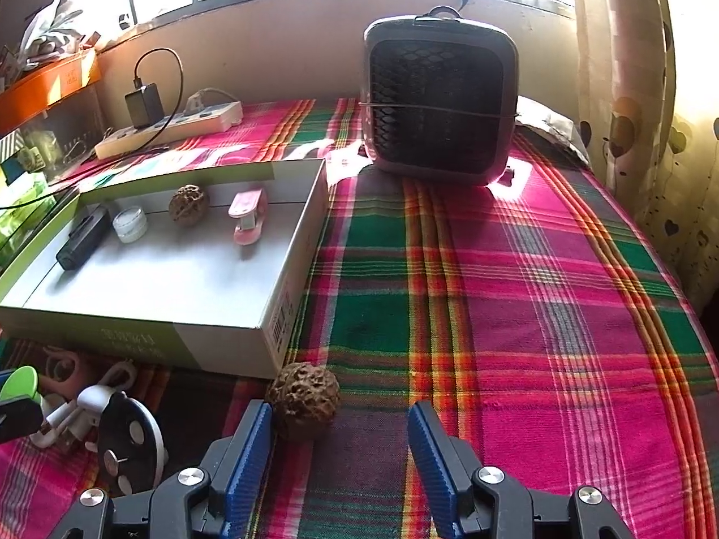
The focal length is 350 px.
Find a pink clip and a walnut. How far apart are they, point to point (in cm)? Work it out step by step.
Pink clip: pixel (249, 206), depth ≈ 19.7 cm
Walnut: pixel (303, 397), depth ≈ 12.0 cm
Difference in the image plane ≈ 10.4 cm
Depth difference = 19.7 - 12.0 = 7.7 cm
Distance = √(difference in the image plane² + depth difference²) = √(10.4² + 7.7²) = 12.9 cm
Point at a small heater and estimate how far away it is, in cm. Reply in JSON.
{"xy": [441, 81], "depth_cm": 18.7}
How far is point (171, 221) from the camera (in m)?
0.243
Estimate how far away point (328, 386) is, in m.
0.125
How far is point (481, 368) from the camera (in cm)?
14.4
